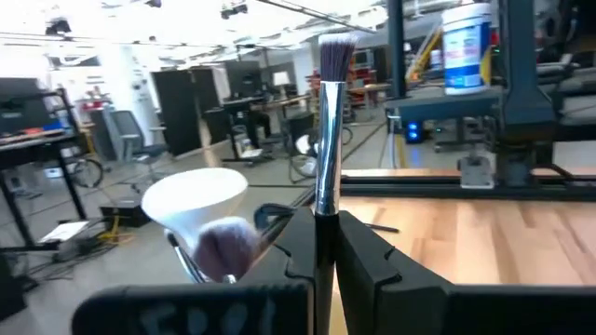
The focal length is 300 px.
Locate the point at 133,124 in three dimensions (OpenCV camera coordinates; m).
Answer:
(-2.165, -0.596, 3.881)

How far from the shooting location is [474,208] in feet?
1.619

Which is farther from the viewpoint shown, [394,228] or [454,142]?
[454,142]

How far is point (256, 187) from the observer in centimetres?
332.5

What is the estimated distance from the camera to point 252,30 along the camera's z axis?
5.004 m

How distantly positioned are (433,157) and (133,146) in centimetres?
370.5

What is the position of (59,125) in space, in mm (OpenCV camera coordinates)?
(-2112, -394, 2605)

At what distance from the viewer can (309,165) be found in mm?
3219

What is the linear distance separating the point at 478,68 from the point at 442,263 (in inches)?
23.14

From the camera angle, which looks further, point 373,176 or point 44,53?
point 44,53

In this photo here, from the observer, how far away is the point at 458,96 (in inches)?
30.92

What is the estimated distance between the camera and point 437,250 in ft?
1.322

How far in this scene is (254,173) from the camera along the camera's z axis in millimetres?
3804

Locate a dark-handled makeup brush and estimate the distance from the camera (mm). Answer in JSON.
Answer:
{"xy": [324, 159], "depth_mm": 91}

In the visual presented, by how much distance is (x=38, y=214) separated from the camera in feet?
10.678

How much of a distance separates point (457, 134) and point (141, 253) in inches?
136.58

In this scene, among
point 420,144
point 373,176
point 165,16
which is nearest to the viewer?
point 373,176

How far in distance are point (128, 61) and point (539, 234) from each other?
18.055ft
